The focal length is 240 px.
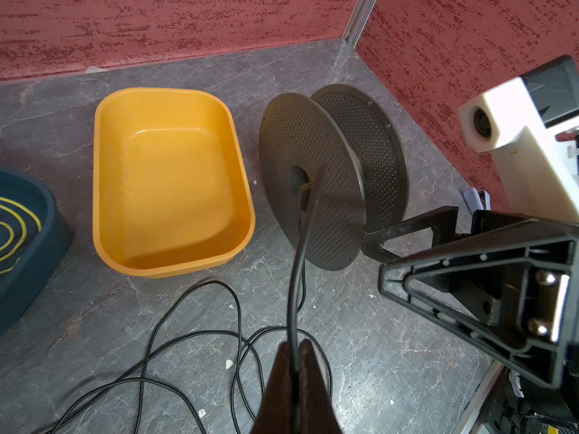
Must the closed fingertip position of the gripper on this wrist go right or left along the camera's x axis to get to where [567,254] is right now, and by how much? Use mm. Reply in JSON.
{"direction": "right", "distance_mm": 113}

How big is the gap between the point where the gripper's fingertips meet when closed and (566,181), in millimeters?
161

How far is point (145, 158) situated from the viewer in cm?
36.3

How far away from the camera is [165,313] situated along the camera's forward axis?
29.4 cm

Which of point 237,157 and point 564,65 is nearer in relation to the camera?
point 564,65

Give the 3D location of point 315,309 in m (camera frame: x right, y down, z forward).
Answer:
(0.037, 0.121, 0.342)

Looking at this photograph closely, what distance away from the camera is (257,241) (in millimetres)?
361

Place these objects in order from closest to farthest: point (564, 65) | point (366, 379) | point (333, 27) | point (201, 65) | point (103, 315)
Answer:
1. point (564, 65)
2. point (103, 315)
3. point (366, 379)
4. point (201, 65)
5. point (333, 27)

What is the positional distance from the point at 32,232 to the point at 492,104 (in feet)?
1.451

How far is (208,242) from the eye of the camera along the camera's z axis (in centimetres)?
33.8

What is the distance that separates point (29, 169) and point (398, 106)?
700 millimetres

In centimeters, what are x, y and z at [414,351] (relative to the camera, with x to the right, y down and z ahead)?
(18.3, 18.4, 35.5)

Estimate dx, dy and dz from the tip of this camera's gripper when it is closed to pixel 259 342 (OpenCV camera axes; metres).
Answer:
(-0.039, 0.096, 0.212)

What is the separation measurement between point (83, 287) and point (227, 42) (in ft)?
1.631

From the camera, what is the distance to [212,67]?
1.582 ft

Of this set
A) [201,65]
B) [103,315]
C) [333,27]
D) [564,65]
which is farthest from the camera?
[333,27]

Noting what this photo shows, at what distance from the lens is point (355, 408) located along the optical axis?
0.998 ft

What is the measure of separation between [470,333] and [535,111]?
0.378ft

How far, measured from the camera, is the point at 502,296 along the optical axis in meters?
0.121

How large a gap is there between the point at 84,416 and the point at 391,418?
340 millimetres

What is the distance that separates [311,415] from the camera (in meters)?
0.062

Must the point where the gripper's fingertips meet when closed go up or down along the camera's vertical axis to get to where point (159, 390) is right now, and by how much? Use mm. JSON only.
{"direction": "down", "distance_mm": 122}

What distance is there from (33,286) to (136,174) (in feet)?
0.533

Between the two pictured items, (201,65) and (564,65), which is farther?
(201,65)

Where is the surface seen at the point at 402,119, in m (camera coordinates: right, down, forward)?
(0.274, -0.221, 0.585)

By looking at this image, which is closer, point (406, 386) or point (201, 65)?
point (406, 386)

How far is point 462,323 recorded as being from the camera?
12.1cm
